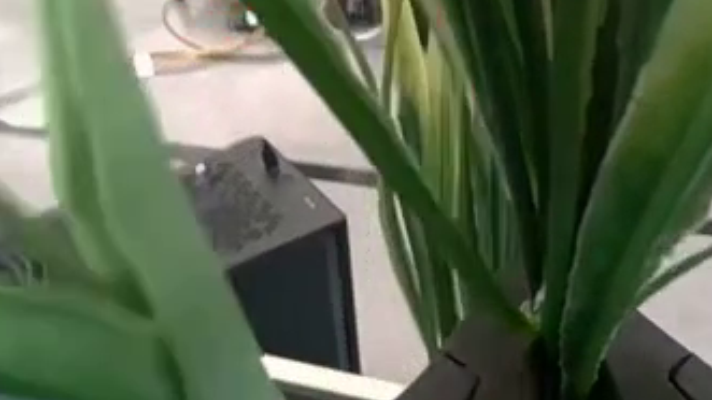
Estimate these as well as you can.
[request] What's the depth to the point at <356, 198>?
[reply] Around 83 in
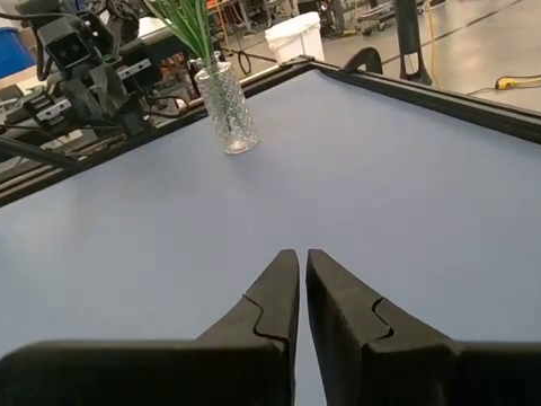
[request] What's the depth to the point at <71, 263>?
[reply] Around 16 in
